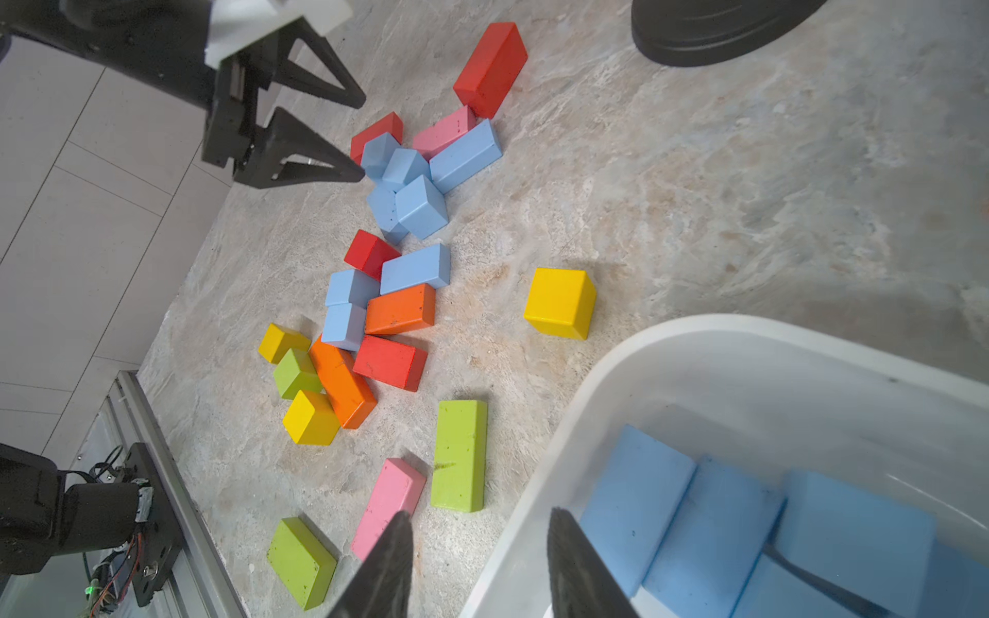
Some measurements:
- Lateral offset direction of the white tray seen at <695, 342> relative to the TCP: left or right?
(A) right
(B) left
- (A)
- Does the hand have to go higher or lower in its camera image to point at the white tray seen at <695, 342>?
(A) up
(B) down
- (A)
- Is the white tray seen at <695, 342> beyond where the jaws end up after a 11 cm advance along their pointing direction?
(A) Yes
(B) No
- (B)
